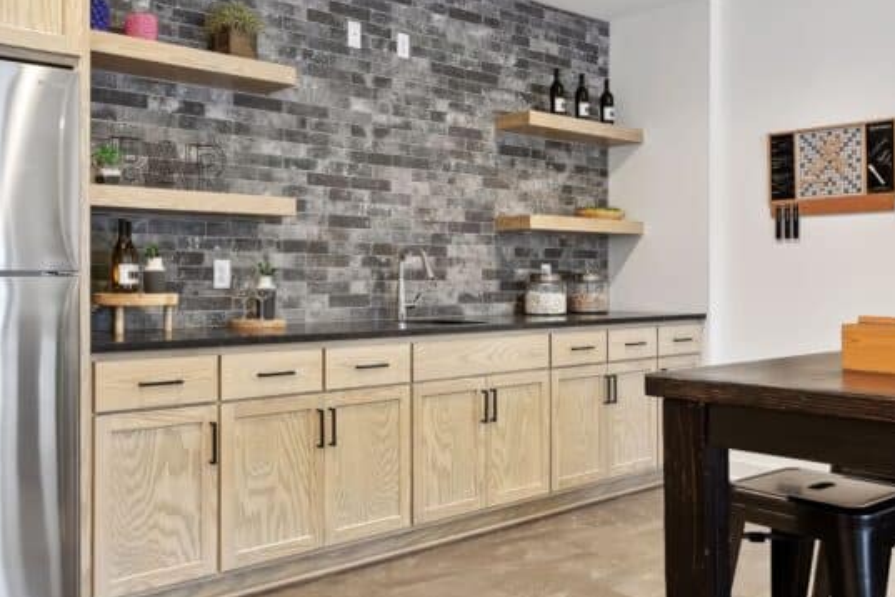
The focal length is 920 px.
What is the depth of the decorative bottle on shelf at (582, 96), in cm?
525.8
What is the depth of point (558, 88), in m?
5.098
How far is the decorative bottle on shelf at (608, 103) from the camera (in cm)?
545.3
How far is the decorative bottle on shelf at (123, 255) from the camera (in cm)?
327.9
